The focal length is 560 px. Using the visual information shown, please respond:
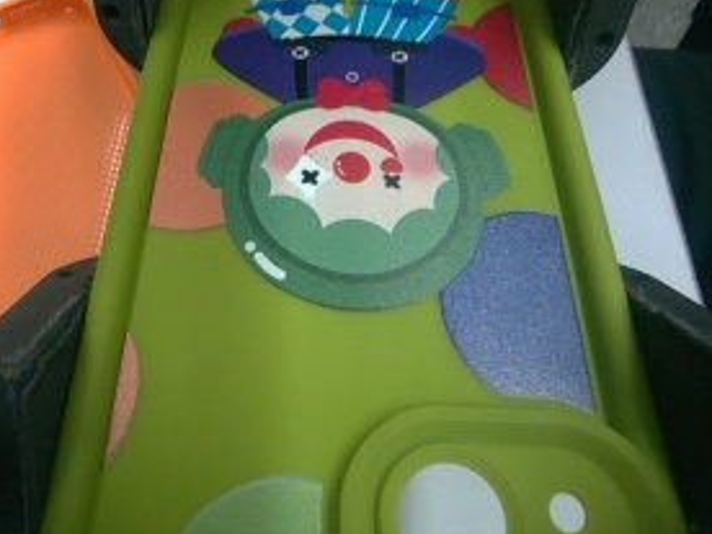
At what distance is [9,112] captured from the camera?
16.5cm

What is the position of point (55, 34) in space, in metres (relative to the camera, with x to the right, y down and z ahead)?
(-0.102, -0.079, 0.178)

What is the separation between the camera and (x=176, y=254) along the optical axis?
7.1 cm

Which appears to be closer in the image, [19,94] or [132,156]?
[132,156]

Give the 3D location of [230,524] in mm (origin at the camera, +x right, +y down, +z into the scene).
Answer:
(-13, 27, 59)

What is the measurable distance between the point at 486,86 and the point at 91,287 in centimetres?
6.6

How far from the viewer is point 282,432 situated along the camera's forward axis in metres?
0.063

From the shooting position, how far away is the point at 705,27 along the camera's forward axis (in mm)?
493

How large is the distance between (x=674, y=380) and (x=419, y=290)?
0.031 meters

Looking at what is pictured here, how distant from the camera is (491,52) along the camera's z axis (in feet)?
0.304

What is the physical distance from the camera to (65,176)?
16.0 centimetres

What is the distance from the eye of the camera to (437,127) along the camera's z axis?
0.084 m

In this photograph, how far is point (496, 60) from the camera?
92 millimetres

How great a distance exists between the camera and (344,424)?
0.211 ft

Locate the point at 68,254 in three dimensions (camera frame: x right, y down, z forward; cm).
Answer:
(-8.2, -0.4, 15.2)

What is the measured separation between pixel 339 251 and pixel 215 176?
2.1cm

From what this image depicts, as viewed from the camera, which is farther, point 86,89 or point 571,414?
point 86,89

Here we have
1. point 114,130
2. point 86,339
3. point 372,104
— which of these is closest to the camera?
point 86,339

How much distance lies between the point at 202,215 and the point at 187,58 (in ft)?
0.099

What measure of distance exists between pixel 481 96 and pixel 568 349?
0.132ft

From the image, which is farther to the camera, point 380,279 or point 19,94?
point 19,94

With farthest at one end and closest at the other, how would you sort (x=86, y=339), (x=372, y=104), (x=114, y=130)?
(x=114, y=130), (x=372, y=104), (x=86, y=339)

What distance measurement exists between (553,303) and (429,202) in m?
0.020
